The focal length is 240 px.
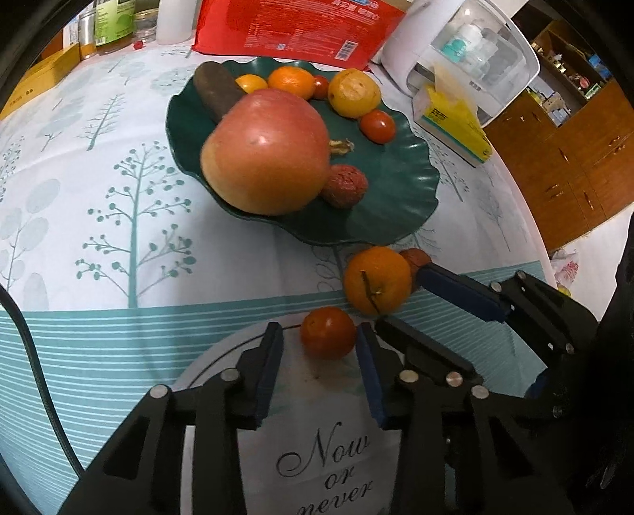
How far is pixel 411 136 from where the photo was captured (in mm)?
224

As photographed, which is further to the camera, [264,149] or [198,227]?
[198,227]

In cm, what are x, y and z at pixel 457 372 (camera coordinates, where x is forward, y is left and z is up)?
(8.5, -6.1, -4.4)

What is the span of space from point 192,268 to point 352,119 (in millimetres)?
213

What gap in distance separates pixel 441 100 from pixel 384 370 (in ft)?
1.23

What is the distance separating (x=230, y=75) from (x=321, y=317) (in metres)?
0.19

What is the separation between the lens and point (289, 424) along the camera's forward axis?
11.2 centimetres

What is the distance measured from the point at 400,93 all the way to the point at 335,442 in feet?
1.61

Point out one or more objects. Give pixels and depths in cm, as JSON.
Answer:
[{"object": "small red tomato", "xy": [328, 332], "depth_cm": 11.3}, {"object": "green plate", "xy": [400, 197], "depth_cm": 18.7}]

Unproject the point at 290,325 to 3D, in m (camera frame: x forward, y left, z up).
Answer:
(0.133, 0.014, -0.031)

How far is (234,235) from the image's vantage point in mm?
140

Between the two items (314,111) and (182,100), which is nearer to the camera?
(314,111)

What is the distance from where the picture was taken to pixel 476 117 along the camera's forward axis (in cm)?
29.0

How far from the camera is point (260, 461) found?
0.10m

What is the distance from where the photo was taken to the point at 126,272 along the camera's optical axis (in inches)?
4.26

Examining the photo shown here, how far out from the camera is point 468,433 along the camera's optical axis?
0.05 m

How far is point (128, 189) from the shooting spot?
0.12m
